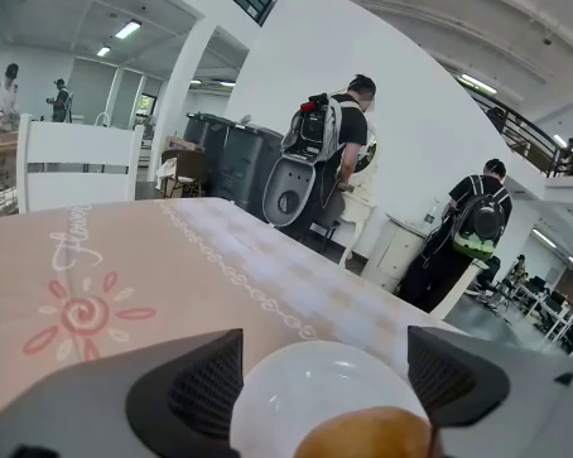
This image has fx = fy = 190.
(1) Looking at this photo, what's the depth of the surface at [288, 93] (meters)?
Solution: Approx. 2.404m.
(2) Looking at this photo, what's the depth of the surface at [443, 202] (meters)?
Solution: Approx. 1.363m.
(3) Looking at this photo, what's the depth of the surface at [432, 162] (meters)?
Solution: Approx. 1.681m.
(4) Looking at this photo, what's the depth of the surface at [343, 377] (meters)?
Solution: Approx. 0.126m.
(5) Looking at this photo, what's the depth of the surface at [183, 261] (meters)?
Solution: Approx. 0.227m.
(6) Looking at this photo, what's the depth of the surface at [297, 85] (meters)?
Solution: Approx. 2.322m.
